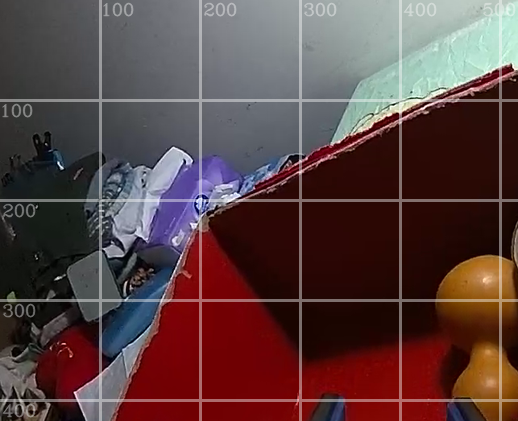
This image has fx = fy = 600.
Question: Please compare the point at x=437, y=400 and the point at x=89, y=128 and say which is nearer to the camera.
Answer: the point at x=437, y=400

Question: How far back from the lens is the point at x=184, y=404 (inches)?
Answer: roughly 14.6 in

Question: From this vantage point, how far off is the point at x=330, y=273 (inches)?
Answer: roughly 16.6 in

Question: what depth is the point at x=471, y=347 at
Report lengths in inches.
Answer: roughly 11.6 in

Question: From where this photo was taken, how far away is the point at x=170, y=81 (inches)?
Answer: roughly 35.6 in

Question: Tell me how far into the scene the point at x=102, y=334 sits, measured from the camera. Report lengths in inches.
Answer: roughly 30.7 in

